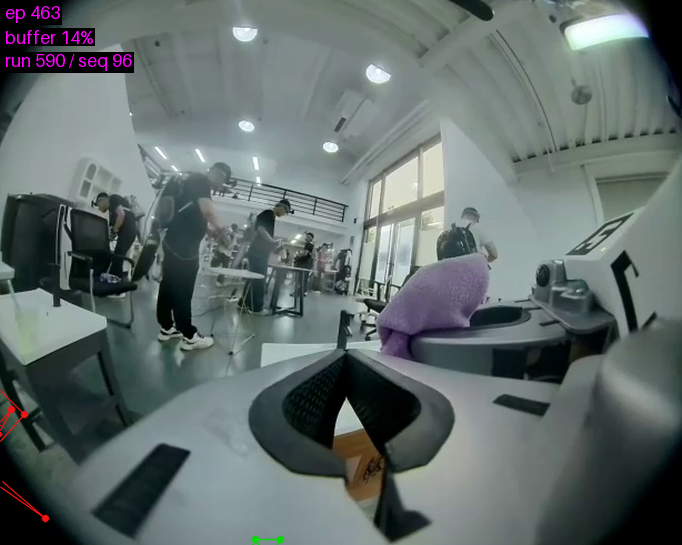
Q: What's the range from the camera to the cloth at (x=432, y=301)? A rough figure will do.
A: Its depth is about 0.1m.
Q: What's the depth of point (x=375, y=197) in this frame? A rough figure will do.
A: 5.3m, roughly.
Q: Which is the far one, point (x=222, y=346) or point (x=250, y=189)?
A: My answer is point (x=250, y=189).
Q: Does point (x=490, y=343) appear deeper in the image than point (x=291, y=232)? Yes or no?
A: no
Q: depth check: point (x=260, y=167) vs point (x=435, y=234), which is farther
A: That's point (x=260, y=167).
